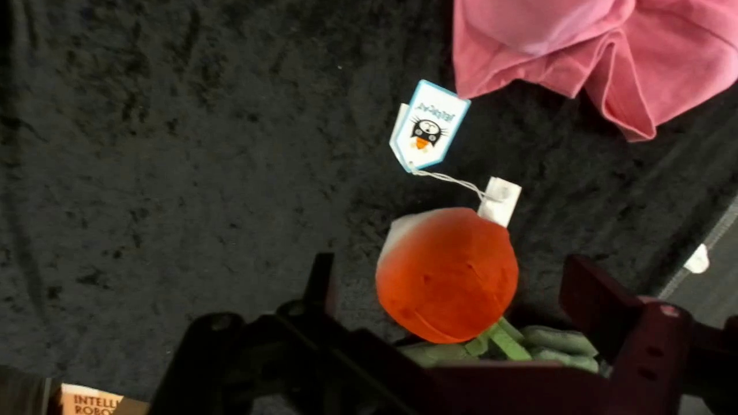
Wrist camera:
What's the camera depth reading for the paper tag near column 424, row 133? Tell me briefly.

About 264 millimeters from the camera.

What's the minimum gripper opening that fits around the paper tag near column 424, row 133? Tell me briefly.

36 millimeters wide.

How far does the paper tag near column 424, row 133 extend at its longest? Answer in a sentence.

It measures roughly 54 millimeters.

